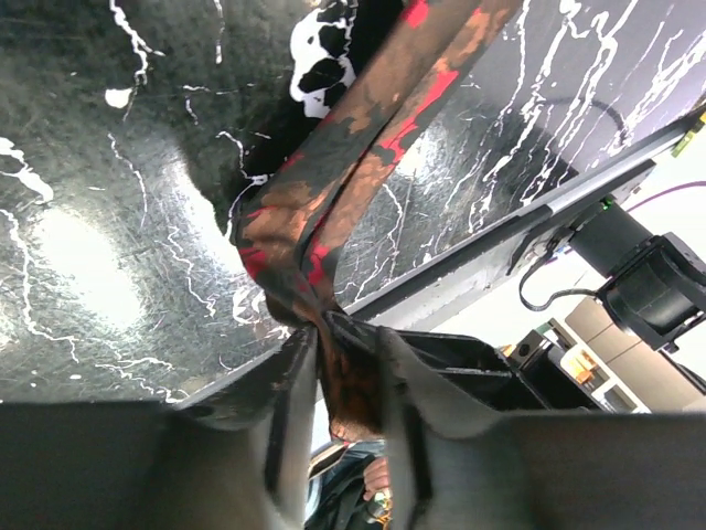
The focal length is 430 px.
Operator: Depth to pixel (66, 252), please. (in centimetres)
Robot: About 13.5 cm.
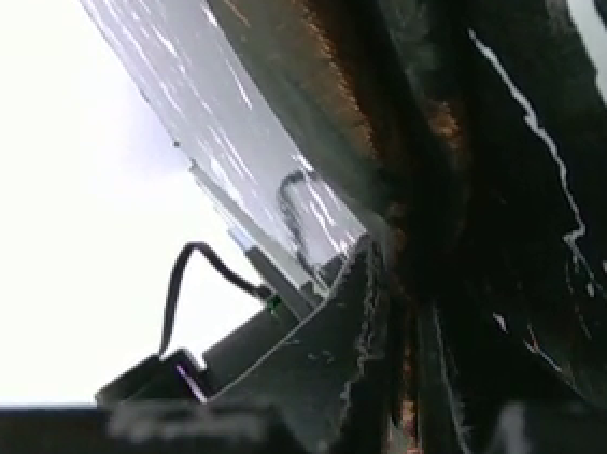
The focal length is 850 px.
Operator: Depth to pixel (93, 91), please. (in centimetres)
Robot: About 74.5 cm.
